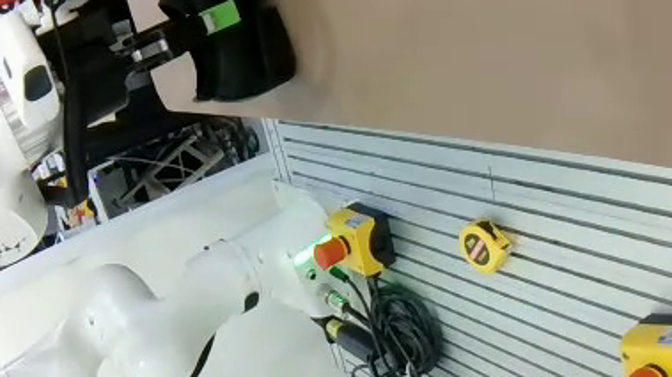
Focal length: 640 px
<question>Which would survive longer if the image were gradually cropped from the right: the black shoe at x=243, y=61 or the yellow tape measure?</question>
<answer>the black shoe</answer>
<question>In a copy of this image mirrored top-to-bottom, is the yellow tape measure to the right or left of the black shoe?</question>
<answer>right</answer>
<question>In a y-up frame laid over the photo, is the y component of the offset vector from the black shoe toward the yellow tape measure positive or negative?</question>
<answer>negative</answer>
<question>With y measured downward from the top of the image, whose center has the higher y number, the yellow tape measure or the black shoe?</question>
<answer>the yellow tape measure</answer>
